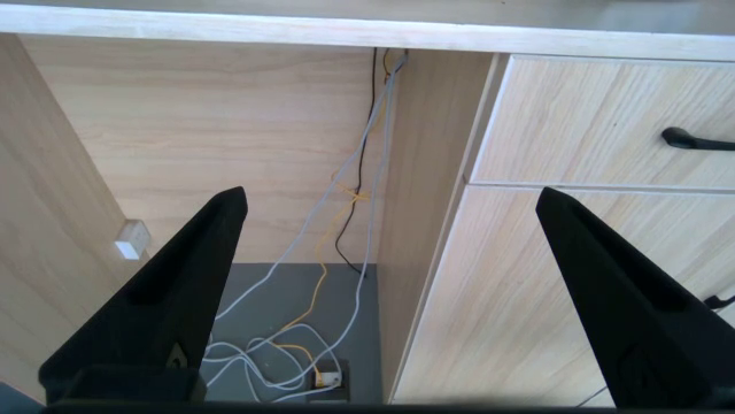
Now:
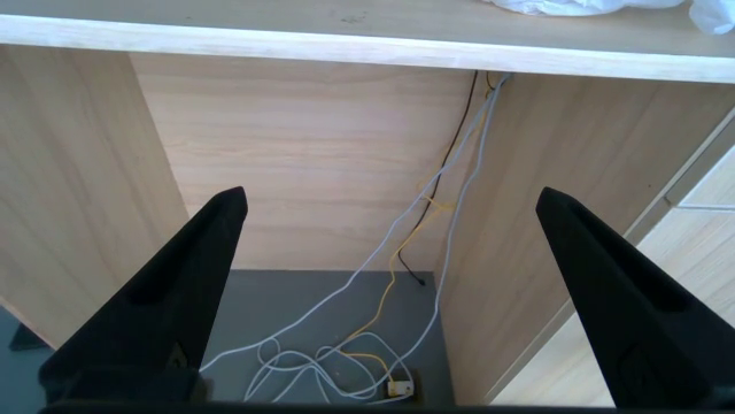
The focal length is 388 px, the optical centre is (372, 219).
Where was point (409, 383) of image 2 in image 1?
[337, 374]
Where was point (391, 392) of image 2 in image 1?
[318, 383]
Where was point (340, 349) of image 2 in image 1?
[272, 340]
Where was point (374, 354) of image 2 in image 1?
[301, 345]
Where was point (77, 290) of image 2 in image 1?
out of view
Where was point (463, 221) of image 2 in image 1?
[387, 211]
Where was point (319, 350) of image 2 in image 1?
[251, 341]
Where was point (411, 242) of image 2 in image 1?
[347, 233]
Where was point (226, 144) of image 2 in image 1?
[142, 135]
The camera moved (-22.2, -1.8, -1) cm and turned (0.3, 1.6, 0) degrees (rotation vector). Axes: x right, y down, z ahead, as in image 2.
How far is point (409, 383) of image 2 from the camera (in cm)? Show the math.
Match in image 1: (337, 374)
Lens distortion: small
Corrected for the turn = (337, 374) rotated by (-0.3, -1.6, 0) degrees = (326, 377)
Shift in x = 326 - 409 = -83 px
Pixels from centre = 326 - 372 = -46 px
Depth = (focal length * move right - pixels from centre * move ahead) / shift = (388 * (-22.2) - (-46) * (-1)) / (-83) = (-8613.6 - 46) / (-83) = -8659.6 / (-83) = 104.3 cm
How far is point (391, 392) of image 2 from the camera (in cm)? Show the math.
Match in image 1: (318, 383)
Lens distortion: small
Corrected for the turn = (318, 383) rotated by (-0.3, -1.6, 0) degrees = (307, 386)
Shift in x = 307 - 391 = -84 px
Pixels from centre = 307 - 372 = -65 px
Depth = (focal length * move right - pixels from centre * move ahead) / shift = (388 * (-22.2) - (-65) * (-1)) / (-84) = (-8613.6 - 65) / (-84) = -8678.6 / (-84) = 103.3 cm
